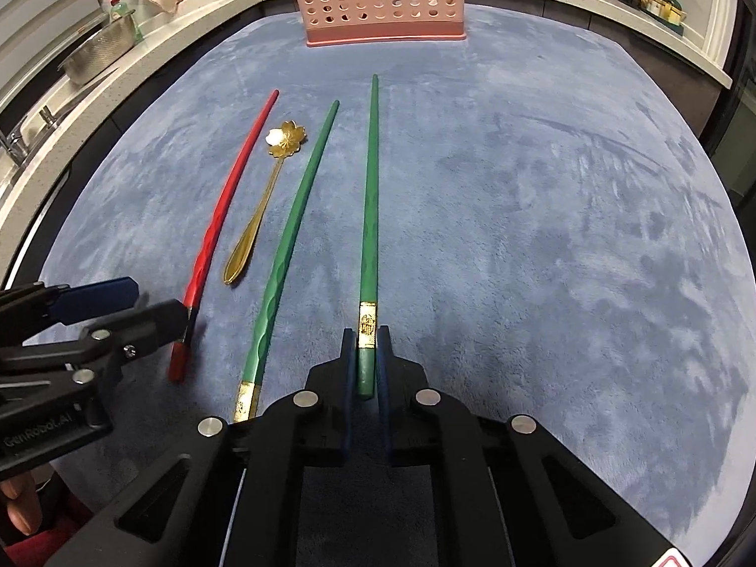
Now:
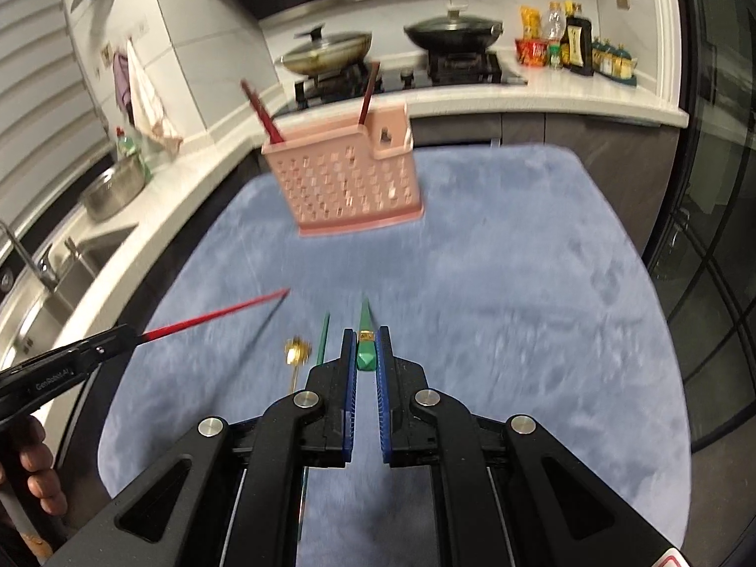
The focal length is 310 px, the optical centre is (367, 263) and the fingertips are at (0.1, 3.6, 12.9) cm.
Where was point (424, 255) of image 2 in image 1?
[471, 65]
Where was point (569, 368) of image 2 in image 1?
[668, 220]
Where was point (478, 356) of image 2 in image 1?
[559, 167]
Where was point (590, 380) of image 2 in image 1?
[690, 244]
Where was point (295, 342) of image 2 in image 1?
[284, 127]
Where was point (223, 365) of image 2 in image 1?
[177, 175]
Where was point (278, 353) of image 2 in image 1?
[259, 150]
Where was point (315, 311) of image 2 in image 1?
[319, 101]
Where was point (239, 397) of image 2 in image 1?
[191, 208]
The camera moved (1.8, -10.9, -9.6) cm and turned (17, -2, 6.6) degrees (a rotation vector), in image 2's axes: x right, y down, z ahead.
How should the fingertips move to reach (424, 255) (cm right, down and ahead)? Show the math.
In image 1: (471, 65)
Lens distortion: too large to triangulate
Estimated depth ≈ 36.9 cm
Right of the camera = (x − centre x) × depth ÷ focal length = (424 − 367) × 36.9 ÷ 310 = 6.8 cm
Down from the camera = (y − centre y) × depth ÷ focal length = (255 − 263) × 36.9 ÷ 310 = -1.0 cm
Offset = (right, down, depth) − fingertips = (6.8, -1.0, 36.9) − (0.1, 3.6, 12.9) = (6.7, -4.6, 24.0) cm
Between the fingers? no
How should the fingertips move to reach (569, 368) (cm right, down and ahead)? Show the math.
In image 1: (668, 220)
Lens distortion: too large to triangulate
Estimated depth ≈ 22.4 cm
Right of the camera ≈ 18.3 cm
Down from the camera ≈ 9.6 cm
Offset = (right, down, depth) − fingertips = (18.3, 9.6, 22.4) − (0.1, 3.6, 12.9) = (18.2, 6.0, 9.5) cm
Between the fingers? no
